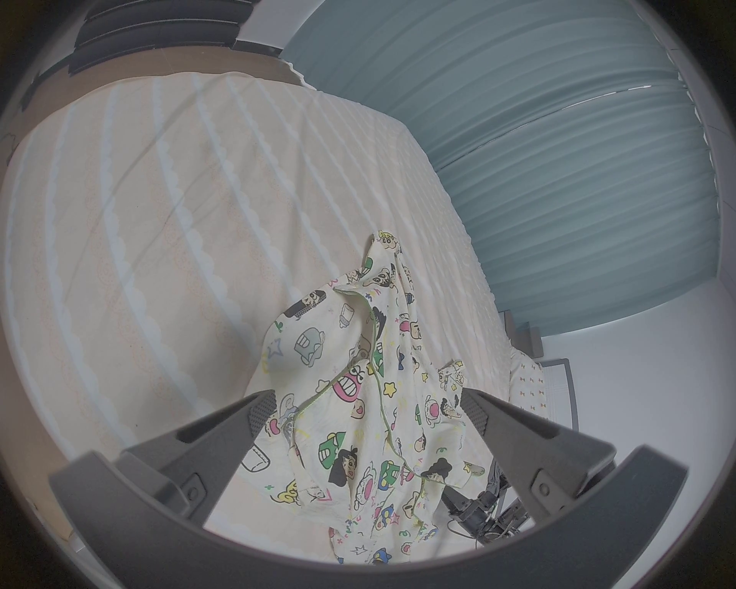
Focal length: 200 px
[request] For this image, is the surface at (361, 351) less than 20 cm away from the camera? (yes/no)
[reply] No.
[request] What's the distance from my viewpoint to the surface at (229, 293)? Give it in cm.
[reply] Estimated at 17.9 cm.
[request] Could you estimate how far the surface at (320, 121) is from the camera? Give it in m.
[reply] About 0.369 m.
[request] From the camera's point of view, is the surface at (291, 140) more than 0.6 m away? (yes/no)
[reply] No.
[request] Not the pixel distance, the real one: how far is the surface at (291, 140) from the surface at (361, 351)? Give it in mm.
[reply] Straight line: 377 mm.
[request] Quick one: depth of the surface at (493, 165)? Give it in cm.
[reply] Somewhere near 96.6 cm.
